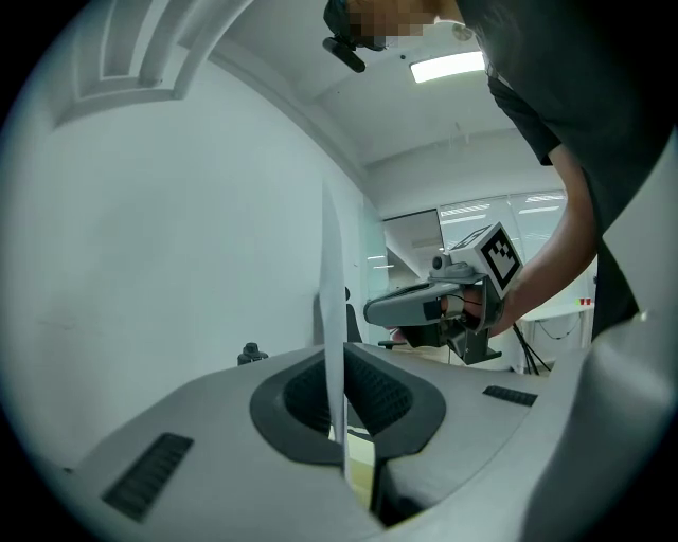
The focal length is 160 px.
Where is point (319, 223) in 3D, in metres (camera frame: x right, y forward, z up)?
(-0.142, 1.269, 0.379)

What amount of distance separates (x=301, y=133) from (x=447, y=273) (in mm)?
1645

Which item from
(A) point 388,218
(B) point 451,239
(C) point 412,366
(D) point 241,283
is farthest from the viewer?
(A) point 388,218

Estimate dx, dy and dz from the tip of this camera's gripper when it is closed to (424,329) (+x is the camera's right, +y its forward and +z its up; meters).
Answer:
(0.106, 0.078, -0.025)

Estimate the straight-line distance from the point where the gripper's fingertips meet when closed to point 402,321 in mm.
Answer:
75

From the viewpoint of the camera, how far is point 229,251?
701 millimetres

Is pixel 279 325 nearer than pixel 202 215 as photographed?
No

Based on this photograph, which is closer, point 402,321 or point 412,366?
point 412,366

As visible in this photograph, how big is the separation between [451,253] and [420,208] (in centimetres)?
245.8

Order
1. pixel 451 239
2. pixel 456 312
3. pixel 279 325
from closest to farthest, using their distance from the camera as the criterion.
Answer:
pixel 456 312 < pixel 279 325 < pixel 451 239

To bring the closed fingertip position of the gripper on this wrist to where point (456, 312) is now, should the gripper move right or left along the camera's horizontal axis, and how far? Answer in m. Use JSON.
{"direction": "right", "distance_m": 0.125}

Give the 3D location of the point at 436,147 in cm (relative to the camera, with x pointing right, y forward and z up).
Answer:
(158.1, 192.0, 194.5)

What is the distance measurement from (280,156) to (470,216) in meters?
2.460

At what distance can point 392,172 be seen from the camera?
7.728ft

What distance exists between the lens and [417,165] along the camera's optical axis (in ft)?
6.977

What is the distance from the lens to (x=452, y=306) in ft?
0.492

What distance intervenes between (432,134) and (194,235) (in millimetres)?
3068

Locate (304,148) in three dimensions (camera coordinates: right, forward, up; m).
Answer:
(-0.282, 1.191, 1.067)

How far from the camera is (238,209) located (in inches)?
29.51

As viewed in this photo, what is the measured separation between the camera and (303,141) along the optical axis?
1.187 m

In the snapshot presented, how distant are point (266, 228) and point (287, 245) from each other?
17.5 cm

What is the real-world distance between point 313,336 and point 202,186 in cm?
112.4

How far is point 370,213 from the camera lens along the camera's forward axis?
2.132 meters

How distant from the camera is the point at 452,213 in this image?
1960 mm

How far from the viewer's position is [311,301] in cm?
112.6

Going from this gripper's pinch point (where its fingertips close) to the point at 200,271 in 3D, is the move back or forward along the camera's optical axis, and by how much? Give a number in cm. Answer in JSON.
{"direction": "forward", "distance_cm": 47.5}

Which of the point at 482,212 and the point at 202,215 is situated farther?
the point at 482,212
